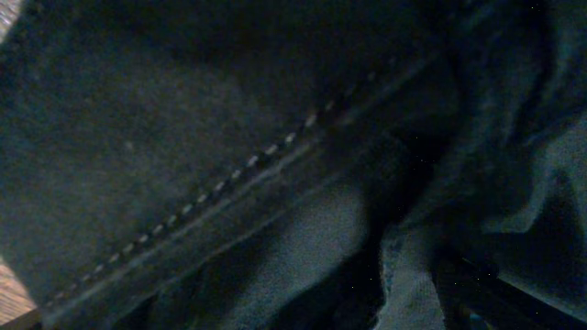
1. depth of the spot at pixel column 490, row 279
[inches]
2.9 inches.
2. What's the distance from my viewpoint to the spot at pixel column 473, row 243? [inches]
4.0 inches.
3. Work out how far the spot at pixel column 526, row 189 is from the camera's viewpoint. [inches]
3.6 inches.
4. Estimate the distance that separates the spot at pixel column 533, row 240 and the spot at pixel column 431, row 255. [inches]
1.5 inches.
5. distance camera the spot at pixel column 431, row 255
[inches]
4.0 inches.
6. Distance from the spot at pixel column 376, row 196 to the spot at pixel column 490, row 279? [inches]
1.4 inches.
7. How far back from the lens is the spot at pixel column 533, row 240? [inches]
4.2 inches.
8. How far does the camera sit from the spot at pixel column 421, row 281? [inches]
4.2 inches.
